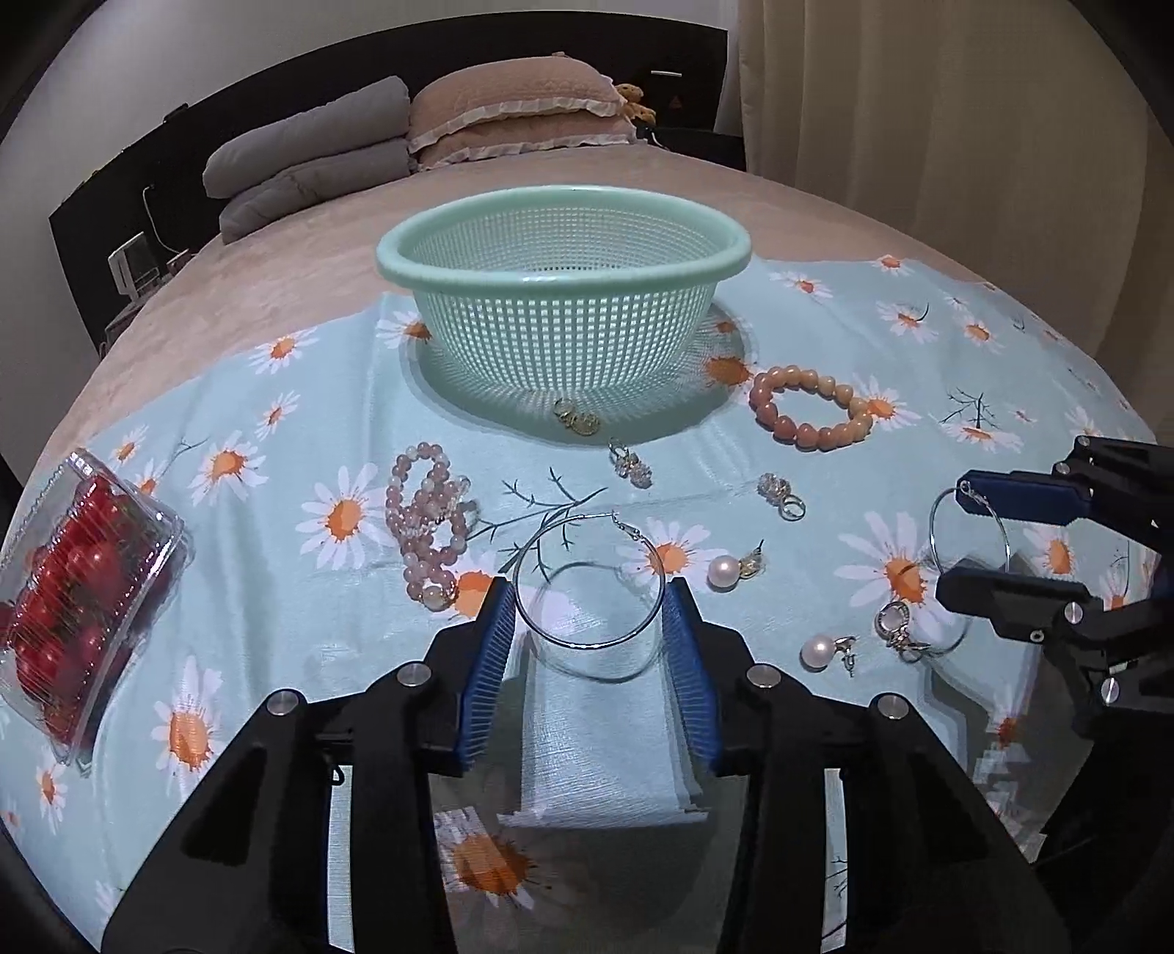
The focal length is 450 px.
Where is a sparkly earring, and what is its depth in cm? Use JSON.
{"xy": [625, 461], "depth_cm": 19.9}
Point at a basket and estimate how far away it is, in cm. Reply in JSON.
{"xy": [569, 289], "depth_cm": 15.5}
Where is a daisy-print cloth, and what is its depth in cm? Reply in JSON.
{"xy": [585, 836], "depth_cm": 9.8}
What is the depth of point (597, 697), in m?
0.13
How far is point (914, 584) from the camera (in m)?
0.14
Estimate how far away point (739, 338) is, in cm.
27.0
